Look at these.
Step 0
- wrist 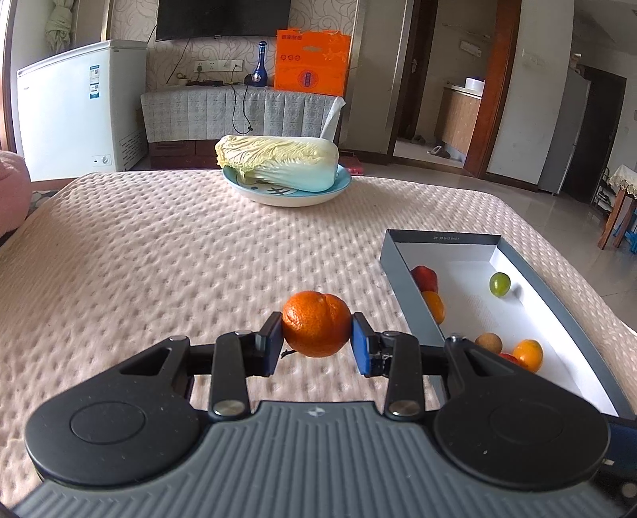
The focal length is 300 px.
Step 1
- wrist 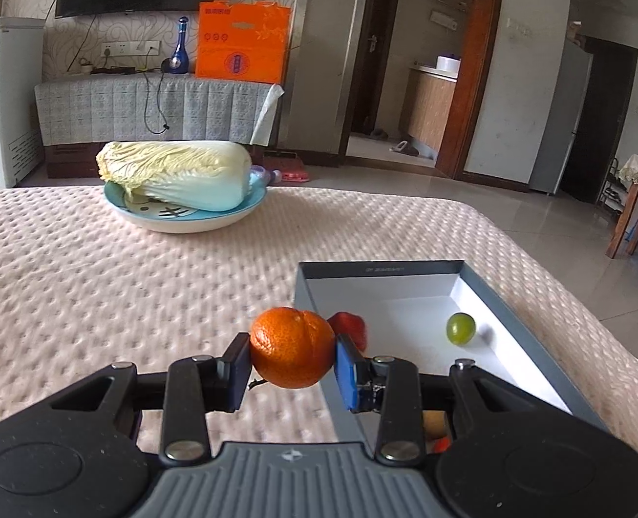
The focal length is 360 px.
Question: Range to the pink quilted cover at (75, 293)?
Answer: 26 cm

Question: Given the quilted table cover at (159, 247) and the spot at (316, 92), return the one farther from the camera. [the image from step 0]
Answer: the spot at (316, 92)

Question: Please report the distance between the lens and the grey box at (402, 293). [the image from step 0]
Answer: 27 cm

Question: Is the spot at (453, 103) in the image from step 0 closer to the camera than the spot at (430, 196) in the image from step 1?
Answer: no

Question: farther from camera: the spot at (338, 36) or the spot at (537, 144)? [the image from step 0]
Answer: the spot at (537, 144)

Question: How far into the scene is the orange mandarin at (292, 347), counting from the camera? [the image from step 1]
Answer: 13 cm

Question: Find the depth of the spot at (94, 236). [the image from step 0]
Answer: 30 cm

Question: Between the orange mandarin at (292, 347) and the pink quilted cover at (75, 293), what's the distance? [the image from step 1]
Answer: 24 cm

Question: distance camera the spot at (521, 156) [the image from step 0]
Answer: 229 cm

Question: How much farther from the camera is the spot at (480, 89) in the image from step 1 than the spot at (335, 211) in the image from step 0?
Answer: 178 cm

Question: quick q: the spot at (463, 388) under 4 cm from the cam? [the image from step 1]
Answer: no

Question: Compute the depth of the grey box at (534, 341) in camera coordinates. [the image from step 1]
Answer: 25 cm

